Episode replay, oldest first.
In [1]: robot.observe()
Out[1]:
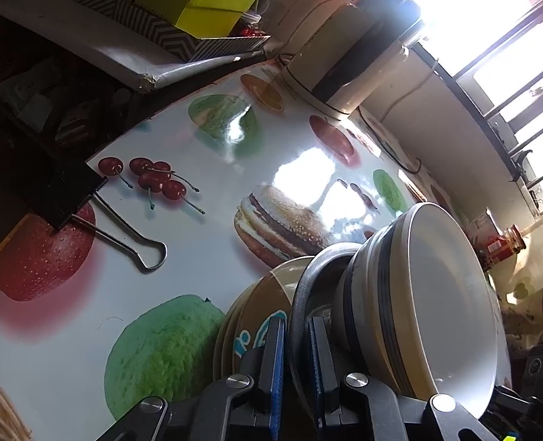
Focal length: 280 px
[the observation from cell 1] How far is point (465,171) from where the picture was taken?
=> 25.6 inches
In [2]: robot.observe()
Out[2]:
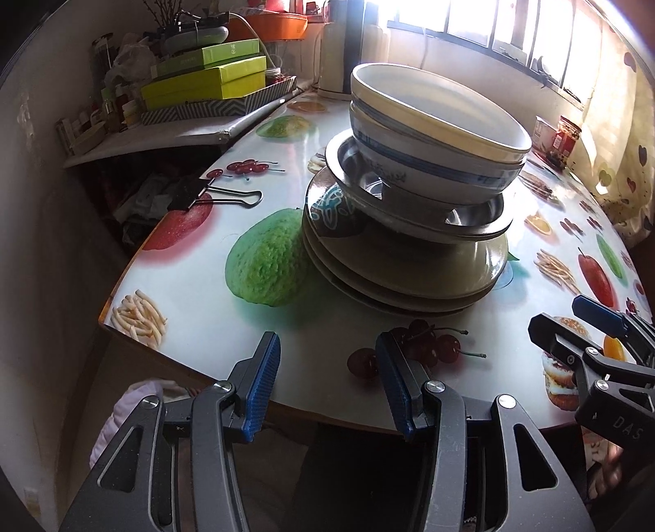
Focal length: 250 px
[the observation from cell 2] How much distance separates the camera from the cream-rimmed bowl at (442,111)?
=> 5.4 inches
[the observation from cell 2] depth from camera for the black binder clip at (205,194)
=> 8.6 inches
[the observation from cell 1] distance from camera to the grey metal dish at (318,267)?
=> 5.1 inches
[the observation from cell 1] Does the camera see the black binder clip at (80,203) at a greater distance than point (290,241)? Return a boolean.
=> false
